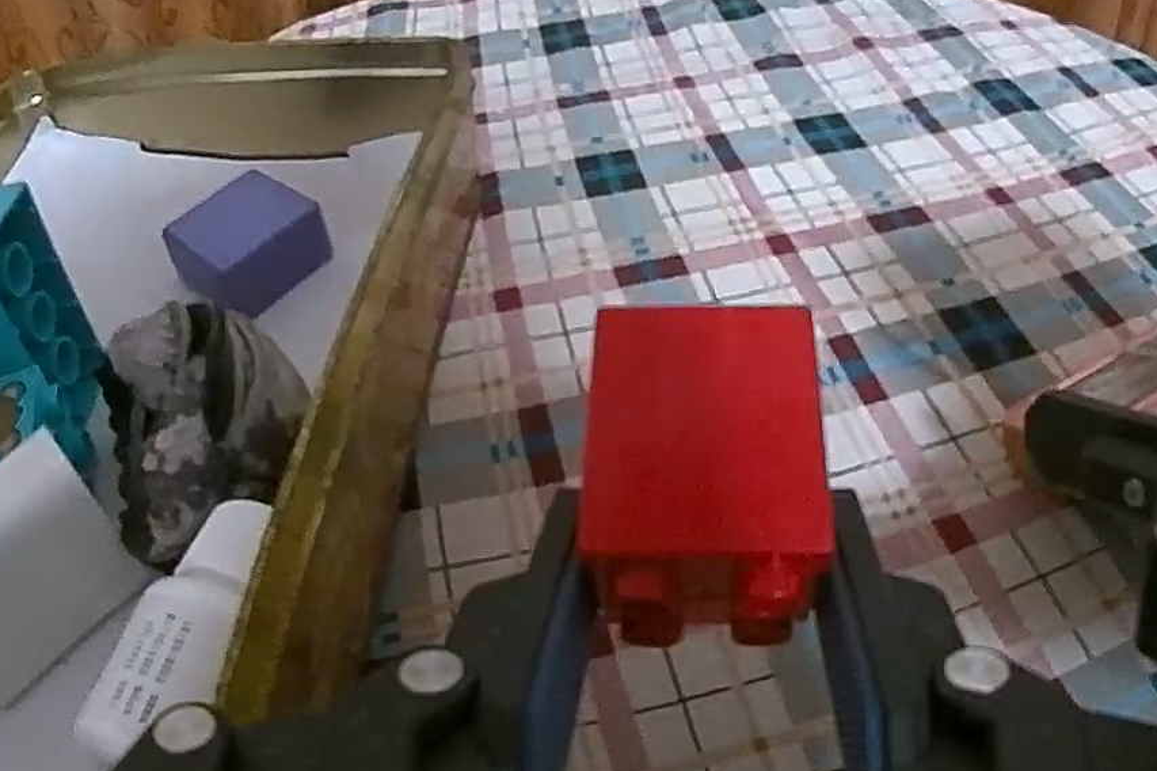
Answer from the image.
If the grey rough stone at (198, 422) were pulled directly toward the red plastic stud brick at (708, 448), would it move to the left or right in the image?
Right

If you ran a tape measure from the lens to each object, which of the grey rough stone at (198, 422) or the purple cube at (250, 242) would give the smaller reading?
The grey rough stone

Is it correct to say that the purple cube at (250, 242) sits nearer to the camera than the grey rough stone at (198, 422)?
No

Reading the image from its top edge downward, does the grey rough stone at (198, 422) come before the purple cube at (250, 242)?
No

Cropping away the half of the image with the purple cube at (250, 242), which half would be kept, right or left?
Right

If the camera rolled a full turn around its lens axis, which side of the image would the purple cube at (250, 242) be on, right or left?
Left

